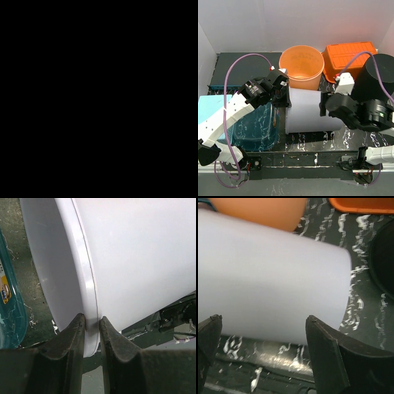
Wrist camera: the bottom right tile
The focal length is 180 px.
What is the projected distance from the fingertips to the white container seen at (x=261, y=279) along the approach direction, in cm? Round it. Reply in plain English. Ignoring sideways offset, the white container seen at (x=261, y=279) is ahead of the fingertips along the approach axis by 10 cm.
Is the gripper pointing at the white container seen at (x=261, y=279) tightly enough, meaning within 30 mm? No.
